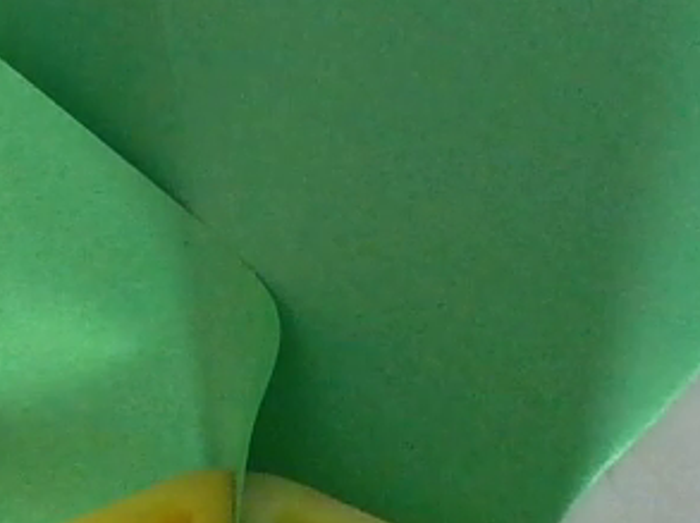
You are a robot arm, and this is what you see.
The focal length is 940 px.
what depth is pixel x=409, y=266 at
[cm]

9.0

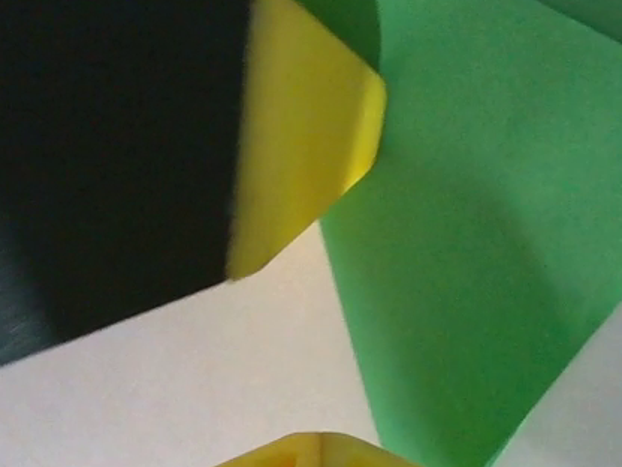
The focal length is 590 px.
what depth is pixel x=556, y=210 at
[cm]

8.7

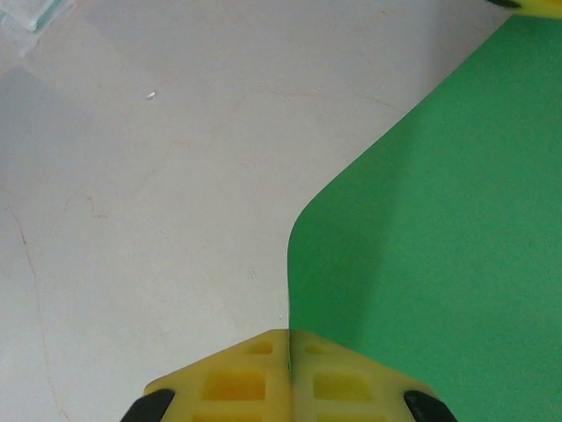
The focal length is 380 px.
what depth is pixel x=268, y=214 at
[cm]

15.9

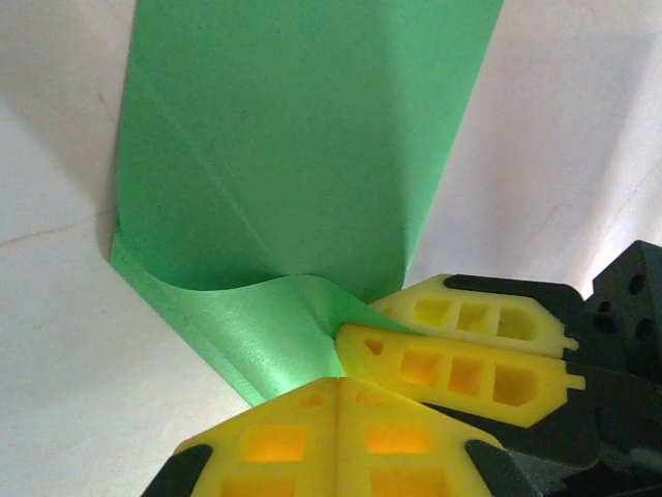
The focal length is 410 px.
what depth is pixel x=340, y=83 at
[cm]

10.3

